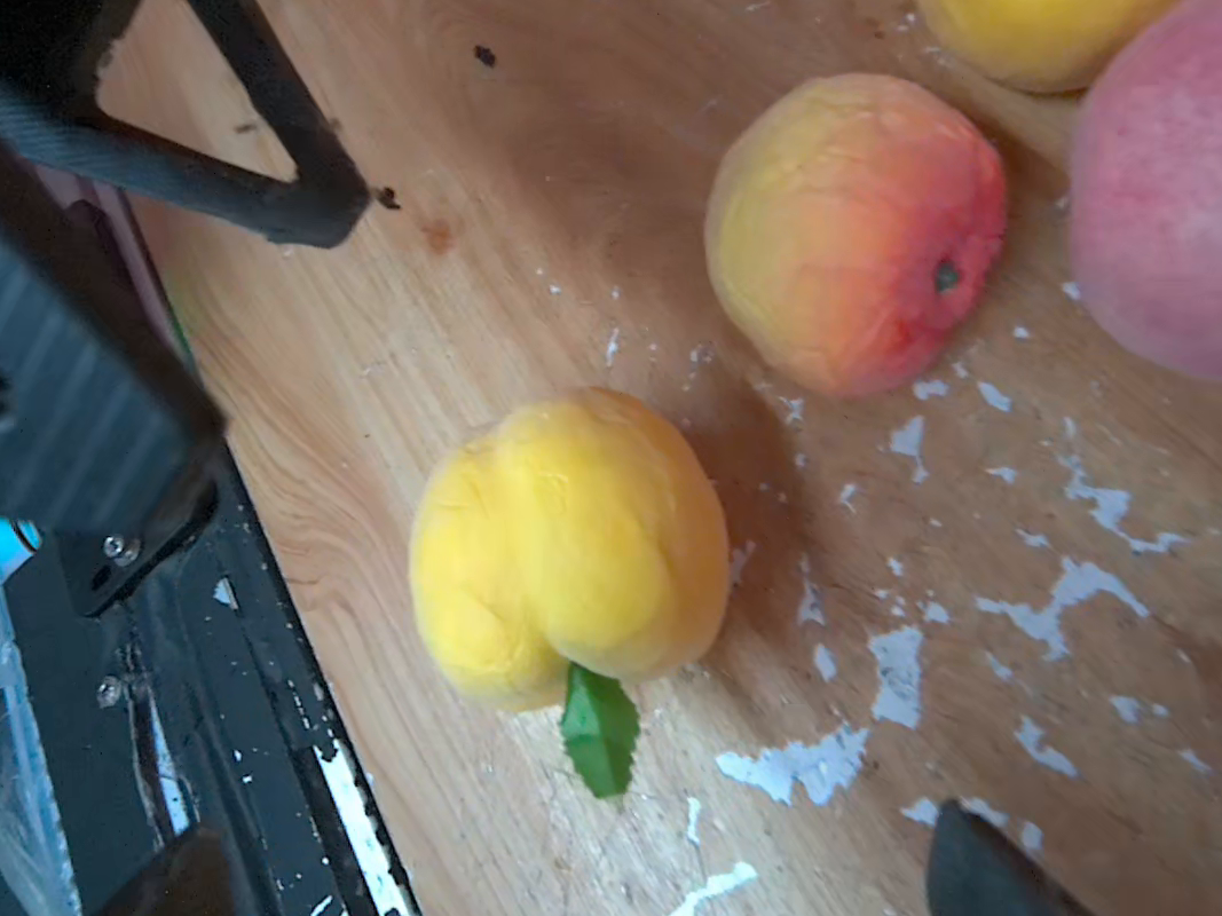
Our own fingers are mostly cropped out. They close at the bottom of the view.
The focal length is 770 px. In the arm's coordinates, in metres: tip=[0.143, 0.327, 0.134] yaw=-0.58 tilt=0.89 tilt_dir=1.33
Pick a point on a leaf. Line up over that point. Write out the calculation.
Leaf: pixel (601, 734)
Spot straight below the gripper: (761, 796)
Offset right in the picture ≈ -0.025 m
Offset up in the picture ≈ 0.014 m
Picture right, in the arm's axes = (cos(yaw), sin(yaw)) = (cos(-0.58), sin(-0.58)) = (0.836, -0.548)
Picture up, in the arm's axes = (-sin(yaw), cos(yaw)) = (0.548, 0.836)
Move = offset right × picture right + offset up × picture up = -0.025 × (0.836, -0.548) + 0.014 × (0.548, 0.836) = (-0.013, 0.025) m
Target = tip + move = (0.143, 0.327) + (-0.013, 0.025) = (0.130, 0.352) m
Distance to move = √((-0.013)² + 0.025²) = 0.028 m
Lined up before moving (within 0.02 m)? 0.028 ≥ 0.02, so no
